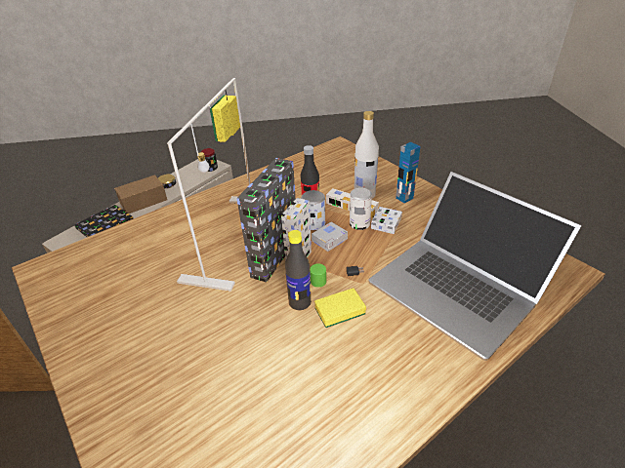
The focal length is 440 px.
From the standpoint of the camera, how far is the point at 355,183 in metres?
1.497

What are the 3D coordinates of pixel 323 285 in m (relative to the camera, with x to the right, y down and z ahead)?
(0.031, 0.140, 1.197)

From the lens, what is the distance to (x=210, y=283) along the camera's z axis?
1206 mm

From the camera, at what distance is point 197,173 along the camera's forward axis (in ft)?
7.211

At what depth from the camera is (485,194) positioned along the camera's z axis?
1.190m

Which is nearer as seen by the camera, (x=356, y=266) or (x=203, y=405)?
(x=203, y=405)

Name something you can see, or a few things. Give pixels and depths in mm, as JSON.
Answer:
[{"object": "laptop", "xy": [479, 264], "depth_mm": 1204}, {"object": "box", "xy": [329, 236], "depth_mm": 1317}, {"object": "sponge", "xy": [340, 307], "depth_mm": 1098}]

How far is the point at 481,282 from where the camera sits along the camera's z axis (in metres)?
1.173

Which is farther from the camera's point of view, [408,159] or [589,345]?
[589,345]

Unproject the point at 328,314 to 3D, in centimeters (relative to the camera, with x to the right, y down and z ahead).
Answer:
(4.0, 19.9, 108.2)

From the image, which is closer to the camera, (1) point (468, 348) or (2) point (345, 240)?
(1) point (468, 348)

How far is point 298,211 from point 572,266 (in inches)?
30.92

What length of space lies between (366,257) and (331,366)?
382mm

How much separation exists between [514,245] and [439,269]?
20.0cm

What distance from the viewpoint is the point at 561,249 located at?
1073 mm

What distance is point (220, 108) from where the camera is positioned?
3.668ft

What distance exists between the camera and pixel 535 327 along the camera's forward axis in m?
1.068

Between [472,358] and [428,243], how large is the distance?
1.295 ft
